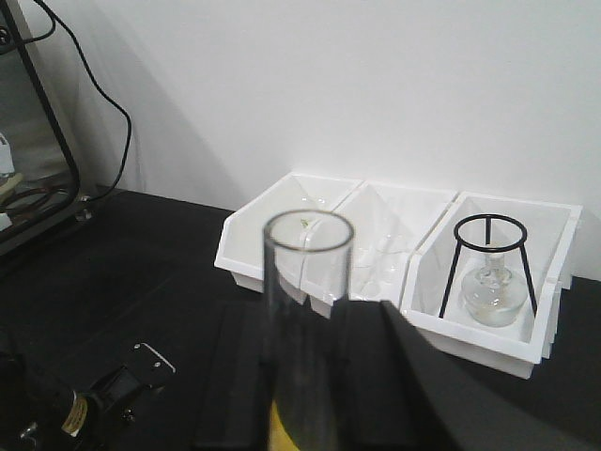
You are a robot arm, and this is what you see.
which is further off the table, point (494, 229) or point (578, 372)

point (494, 229)

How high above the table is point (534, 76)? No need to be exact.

approx. 11 inches

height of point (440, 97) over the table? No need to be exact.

approx. 10 inches

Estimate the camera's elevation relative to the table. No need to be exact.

approx. 18 inches

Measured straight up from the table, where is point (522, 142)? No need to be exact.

approx. 8 inches

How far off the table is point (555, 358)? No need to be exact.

approx. 0 inches

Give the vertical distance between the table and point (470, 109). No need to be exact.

approx. 9 inches

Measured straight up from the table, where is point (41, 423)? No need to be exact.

approx. 6 inches

